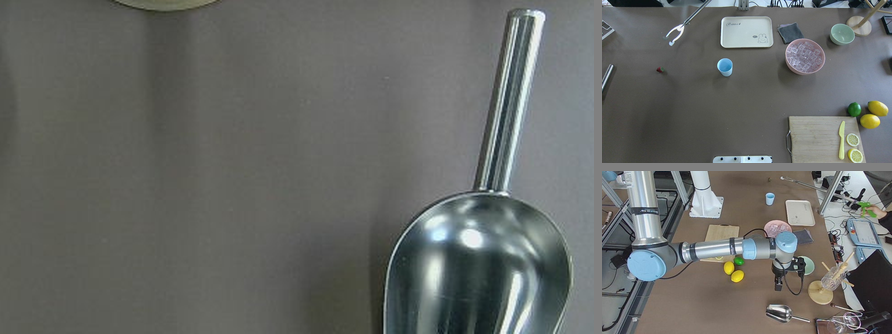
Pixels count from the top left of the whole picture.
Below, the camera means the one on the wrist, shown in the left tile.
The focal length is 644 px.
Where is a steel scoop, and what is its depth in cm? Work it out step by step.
Position in the image: (474, 330)
Edge pixels: (420, 213), (566, 249)
Apparent size = √((566 − 420)² + (249 − 213)²) = 150 px
True size ≈ 7.8 cm
Depth = focal length × true size ÷ apparent size = 644 × 7.8 ÷ 150 = 33.5 cm
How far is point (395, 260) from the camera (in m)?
0.333
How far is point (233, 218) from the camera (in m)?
0.372
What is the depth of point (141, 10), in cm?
37.5
